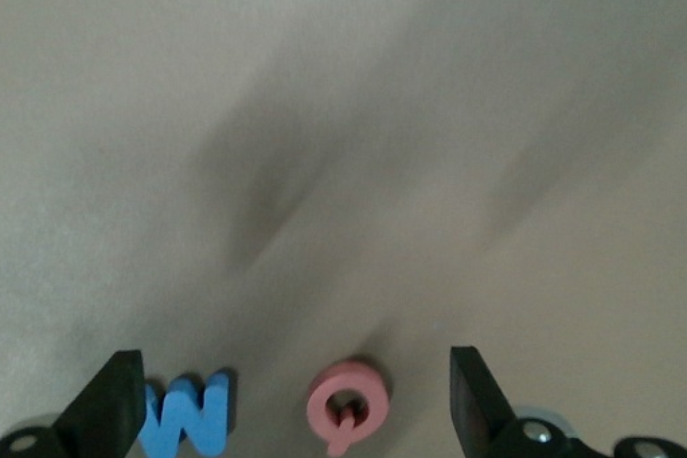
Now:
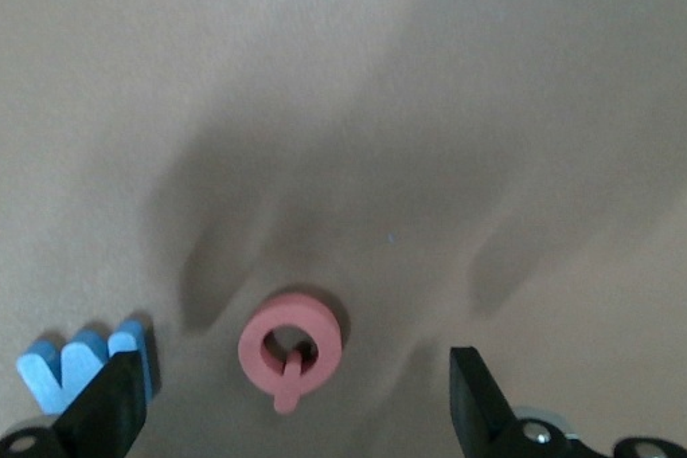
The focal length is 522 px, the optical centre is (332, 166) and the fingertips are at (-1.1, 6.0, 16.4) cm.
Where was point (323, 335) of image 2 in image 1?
[374, 397]
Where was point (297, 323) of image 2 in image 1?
[352, 386]
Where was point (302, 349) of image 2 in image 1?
[353, 405]
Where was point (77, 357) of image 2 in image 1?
[177, 404]
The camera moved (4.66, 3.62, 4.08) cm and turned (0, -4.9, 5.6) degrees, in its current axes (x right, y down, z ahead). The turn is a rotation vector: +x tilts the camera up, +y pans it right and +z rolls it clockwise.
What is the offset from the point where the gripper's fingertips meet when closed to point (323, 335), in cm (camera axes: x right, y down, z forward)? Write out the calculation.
Match in image 1: (374, 397)
Lens distortion: small
Corrected for the turn = (374, 397) rotated by (0, 4.9, -5.6) degrees = (442, 392)
Disparity in x = 442 - 323 = 119 px
Pixels from centre = 442 - 332 = 110 px
Depth = (focal length × move right - pixels from centre × move ahead) / disparity = (522 × 4.66 - 110 × 4.08) / 119 = (2432.52 - 448.8) / 119 = 1983.72 / 119 = 16.7 cm
Right of the camera = (x - centre x) × depth / focal length = (323 - 332) × 16.7 / 522 = -0.3 cm
Down from the camera = (y - centre y) × depth / focal length = (335 - 166) × 16.7 / 522 = 5.4 cm
Offset = (right, down, depth) - fingertips = (-0.3, 5.4, 16.7) - (-1.1, 6.0, 16.4) = (0.8, -0.6, 0.3) cm
Would the fingertips close on that exact spot? yes
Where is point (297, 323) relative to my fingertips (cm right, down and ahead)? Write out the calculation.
Match in image 1: (352, 386)
Lens distortion: small
Corrected for the turn = (352, 386) rotated by (0, 4.9, -5.6) degrees = (419, 383)
Disparity in x = 419 - 297 = 122 px
Pixels from centre = 419 - 332 = 87 px
Depth = (focal length × move right - pixels from centre × move ahead) / disparity = (522 × 4.66 - 87 × 4.08) / 122 = (2432.52 - 354.96) / 122 = 2077.56 / 122 = 17.0 cm
Right of the camera = (x - centre x) × depth / focal length = (297 - 332) × 17.0 / 522 = -1.1 cm
Down from the camera = (y - centre y) × depth / focal length = (323 - 166) × 17.0 / 522 = 5.1 cm
Offset = (right, down, depth) - fingertips = (-1.1, 5.1, 17.0) - (-1.1, 6.0, 16.4) = (0.0, -0.9, 0.6) cm
Would the fingertips close on that exact spot? maybe
